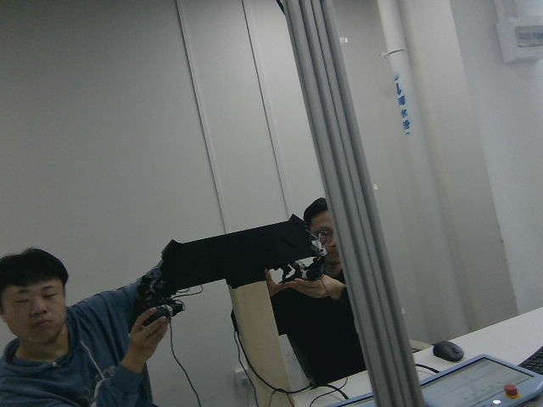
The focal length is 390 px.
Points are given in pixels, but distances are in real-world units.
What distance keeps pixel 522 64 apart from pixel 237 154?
178.4cm

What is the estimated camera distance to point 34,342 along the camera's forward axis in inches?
44.08

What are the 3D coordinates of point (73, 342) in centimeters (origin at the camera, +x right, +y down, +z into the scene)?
(-60.2, 41.4, 119.5)

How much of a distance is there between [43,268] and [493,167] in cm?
221.1

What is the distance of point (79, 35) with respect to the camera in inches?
80.77

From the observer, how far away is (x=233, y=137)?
2.26 m

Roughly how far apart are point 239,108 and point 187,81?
0.33 metres

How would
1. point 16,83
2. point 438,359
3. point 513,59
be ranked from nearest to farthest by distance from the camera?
point 438,359 < point 16,83 < point 513,59

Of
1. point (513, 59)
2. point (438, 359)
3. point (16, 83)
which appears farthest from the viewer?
point (513, 59)

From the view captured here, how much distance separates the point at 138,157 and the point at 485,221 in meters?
1.96

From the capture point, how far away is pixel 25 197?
1962mm

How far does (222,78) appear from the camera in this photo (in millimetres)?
2255

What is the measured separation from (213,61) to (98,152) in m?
0.81

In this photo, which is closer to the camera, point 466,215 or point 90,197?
point 90,197

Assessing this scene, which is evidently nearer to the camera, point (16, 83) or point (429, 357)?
point (429, 357)

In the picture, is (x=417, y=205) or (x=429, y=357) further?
(x=417, y=205)

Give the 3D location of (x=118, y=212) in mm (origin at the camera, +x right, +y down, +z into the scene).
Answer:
(-807, 35, 2076)

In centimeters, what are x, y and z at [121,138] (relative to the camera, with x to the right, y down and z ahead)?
(-79.5, -35.6, 209.1)

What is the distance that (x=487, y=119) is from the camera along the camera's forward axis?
7.228 feet

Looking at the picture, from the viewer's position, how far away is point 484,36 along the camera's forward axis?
2.28 m

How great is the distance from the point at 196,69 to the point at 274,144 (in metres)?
0.61

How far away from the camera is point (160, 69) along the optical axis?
2.16 meters

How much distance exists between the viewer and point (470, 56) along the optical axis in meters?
2.20
